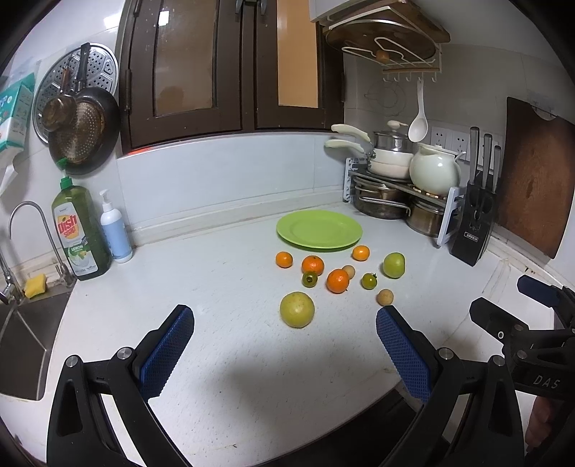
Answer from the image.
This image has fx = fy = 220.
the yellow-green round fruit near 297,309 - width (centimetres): 5.0
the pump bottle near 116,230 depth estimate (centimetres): 41.0
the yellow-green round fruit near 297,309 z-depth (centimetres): 29.1
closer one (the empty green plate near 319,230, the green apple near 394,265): green apple
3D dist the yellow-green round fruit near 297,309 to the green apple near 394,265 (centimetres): 21.6
